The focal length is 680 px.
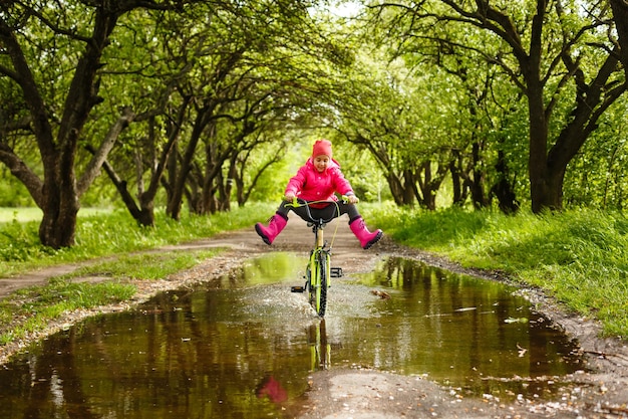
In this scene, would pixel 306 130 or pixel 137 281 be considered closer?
pixel 137 281

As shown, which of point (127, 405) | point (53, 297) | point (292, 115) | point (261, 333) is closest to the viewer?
point (127, 405)

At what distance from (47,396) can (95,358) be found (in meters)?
1.25

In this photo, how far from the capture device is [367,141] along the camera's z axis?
107 ft

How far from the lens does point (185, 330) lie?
749 cm

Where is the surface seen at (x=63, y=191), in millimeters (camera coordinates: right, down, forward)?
(-6059, -437, 16406)

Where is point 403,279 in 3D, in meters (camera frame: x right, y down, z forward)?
(1.58, 1.23, 11.91)

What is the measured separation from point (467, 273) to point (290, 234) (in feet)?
47.5

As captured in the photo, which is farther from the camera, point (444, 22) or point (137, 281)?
point (444, 22)

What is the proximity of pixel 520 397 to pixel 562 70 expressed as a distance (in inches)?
657

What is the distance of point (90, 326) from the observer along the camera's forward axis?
7.94 metres

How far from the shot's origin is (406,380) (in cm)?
525

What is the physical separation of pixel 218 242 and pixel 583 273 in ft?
45.0

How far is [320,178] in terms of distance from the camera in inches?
327

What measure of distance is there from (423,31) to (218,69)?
9.17 metres

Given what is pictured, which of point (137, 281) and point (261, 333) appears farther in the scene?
point (137, 281)

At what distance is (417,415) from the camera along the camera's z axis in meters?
4.44

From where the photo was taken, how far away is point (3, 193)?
7206cm

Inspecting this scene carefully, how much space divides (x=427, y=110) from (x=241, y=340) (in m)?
17.6

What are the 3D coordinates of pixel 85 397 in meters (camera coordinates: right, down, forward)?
(-1.66, 1.37, 4.94)

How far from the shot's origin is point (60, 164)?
53.5 feet

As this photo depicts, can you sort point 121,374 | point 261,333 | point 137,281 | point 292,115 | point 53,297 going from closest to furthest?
point 121,374
point 261,333
point 53,297
point 137,281
point 292,115

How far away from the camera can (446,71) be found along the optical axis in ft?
68.0
